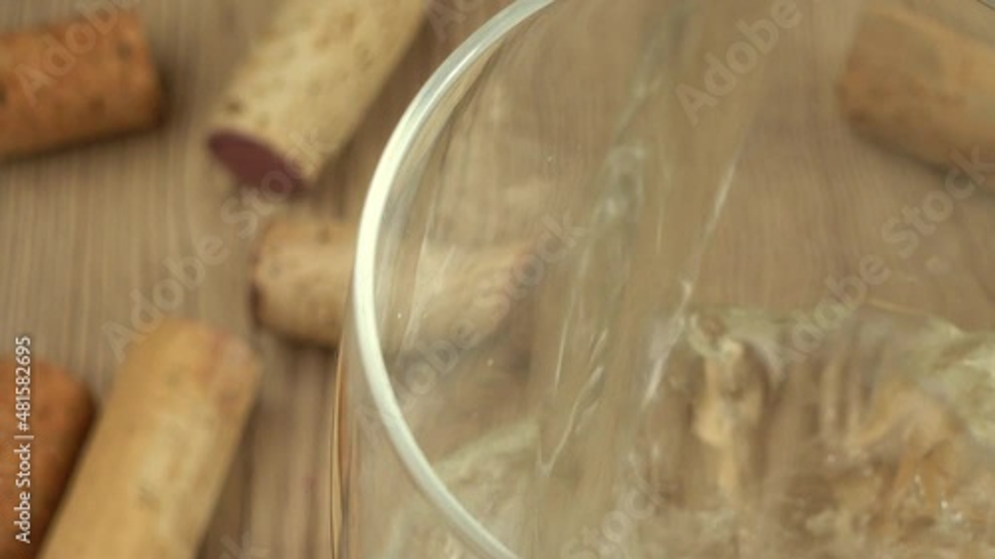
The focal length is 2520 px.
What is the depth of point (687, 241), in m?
0.49
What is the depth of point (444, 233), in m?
0.42
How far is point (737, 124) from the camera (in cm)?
47.7
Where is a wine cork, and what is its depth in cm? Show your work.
Location: (406, 289)
Edges: (253, 277), (526, 295)
Size in pixels = √((526 − 253)² + (295 − 277)²) = 274 px
Physical size ≈ 4.7 cm
Distance from the camera = focal length × physical size ÷ size in pixels = 2520 × 4.7 ÷ 274 = 43.2 cm
